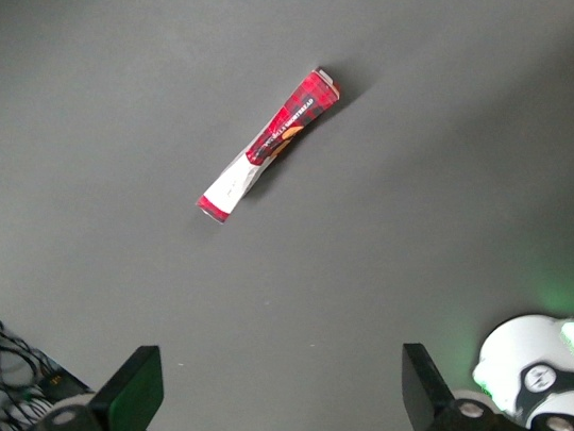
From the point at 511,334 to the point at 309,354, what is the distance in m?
0.33

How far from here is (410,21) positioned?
1.622 ft

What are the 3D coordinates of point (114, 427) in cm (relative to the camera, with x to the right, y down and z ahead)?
(-4.8, 5.9, 11.7)

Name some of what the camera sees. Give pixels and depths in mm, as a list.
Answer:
- red cookie box (269,145): 456 mm

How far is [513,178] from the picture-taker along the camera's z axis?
1.831ft

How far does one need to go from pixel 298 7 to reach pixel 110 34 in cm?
24.2

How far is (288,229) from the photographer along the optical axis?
62.0 centimetres

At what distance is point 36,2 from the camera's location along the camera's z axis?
528 millimetres

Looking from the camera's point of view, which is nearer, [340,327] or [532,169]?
[532,169]

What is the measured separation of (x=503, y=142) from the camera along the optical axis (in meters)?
0.54

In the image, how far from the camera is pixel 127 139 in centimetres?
58.7

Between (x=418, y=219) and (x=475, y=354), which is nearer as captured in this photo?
(x=418, y=219)

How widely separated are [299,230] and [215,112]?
0.21 meters

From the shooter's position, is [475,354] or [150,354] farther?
[475,354]

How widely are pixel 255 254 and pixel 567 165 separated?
46.3cm

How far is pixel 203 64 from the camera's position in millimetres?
538

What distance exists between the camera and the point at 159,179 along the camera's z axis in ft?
1.99

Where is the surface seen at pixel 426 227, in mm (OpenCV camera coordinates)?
(207, 17, 599)
